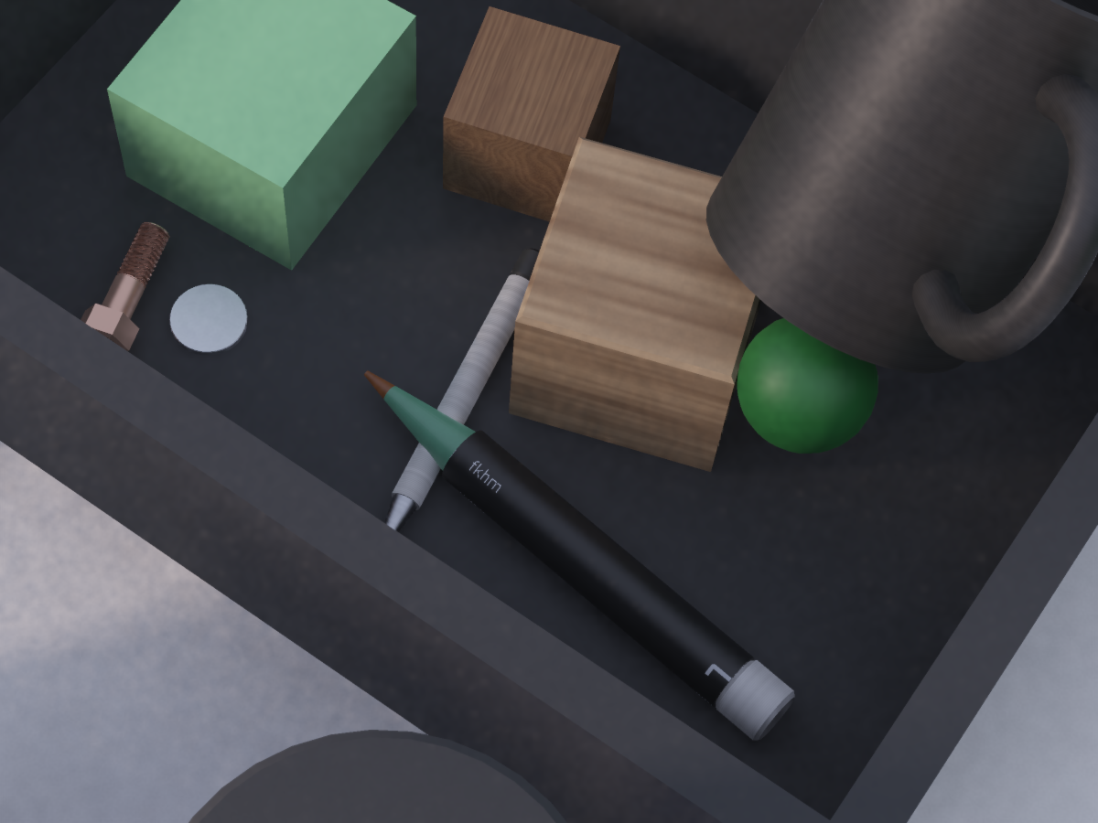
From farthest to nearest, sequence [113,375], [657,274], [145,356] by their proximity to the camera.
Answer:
[145,356], [657,274], [113,375]

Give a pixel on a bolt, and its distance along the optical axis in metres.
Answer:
[128,287], 0.587 metres

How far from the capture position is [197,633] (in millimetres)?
563

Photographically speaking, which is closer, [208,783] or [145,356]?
[208,783]

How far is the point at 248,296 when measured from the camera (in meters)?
0.598

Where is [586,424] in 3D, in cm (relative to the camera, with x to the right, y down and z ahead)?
(0.9, 0.3, 57.9)

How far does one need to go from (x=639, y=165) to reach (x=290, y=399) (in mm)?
104

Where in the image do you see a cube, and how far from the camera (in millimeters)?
(632, 311), 543 millimeters

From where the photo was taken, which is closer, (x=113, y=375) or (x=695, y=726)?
(x=113, y=375)

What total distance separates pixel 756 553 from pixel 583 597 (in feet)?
0.143

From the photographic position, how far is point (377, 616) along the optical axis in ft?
1.657

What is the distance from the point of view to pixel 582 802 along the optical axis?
521 millimetres

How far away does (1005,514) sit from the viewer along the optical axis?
58.3 centimetres

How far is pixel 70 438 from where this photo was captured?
541 millimetres

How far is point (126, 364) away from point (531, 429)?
0.381 ft

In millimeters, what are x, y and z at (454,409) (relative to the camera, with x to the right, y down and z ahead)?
(-23, -1, 579)

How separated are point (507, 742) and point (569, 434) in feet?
0.310

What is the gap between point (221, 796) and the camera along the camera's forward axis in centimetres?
40.6

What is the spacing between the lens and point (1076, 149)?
0.458m
